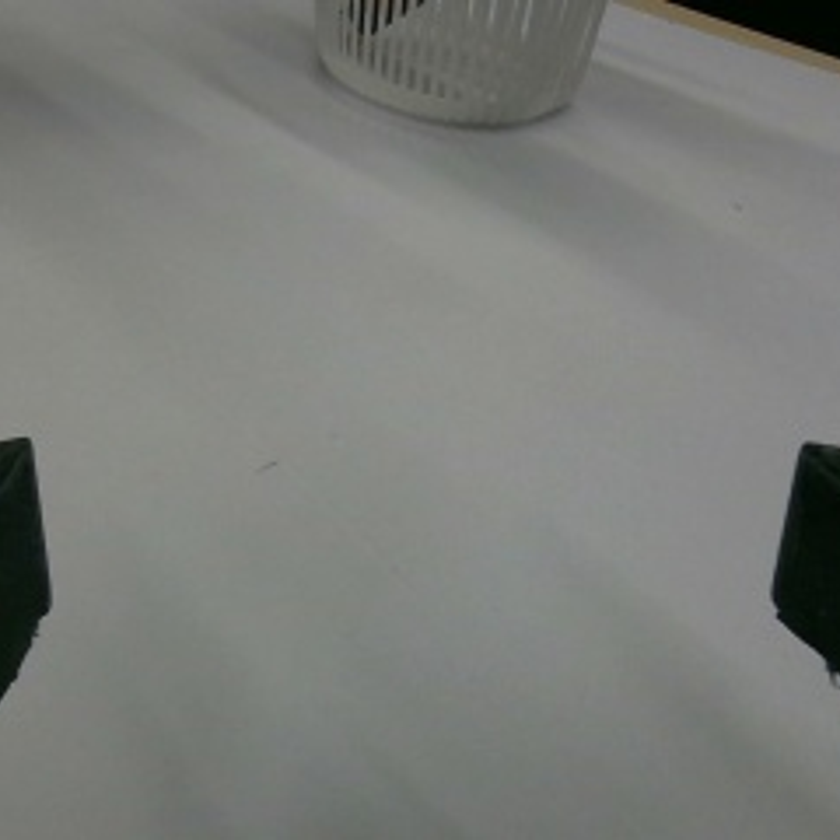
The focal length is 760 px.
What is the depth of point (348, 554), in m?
0.172
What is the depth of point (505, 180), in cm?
29.4
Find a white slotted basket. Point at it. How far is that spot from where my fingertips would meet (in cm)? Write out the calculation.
Where the fingertips would meet: pixel (405, 463), depth ≈ 11.2 cm
White slotted basket: pixel (477, 61), depth ≈ 30.2 cm
Forward = object depth − fingertip depth = 30.2 − 11.2 = 19.0 cm
Right of the fingertips ≈ 4.4 cm
Down from the fingertips ≈ -14.9 cm
Distance = √(forward² + right² + down²) = √(19.0² + 4.4² + (-14.9)²) = 24.5 cm
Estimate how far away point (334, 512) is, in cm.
18.0
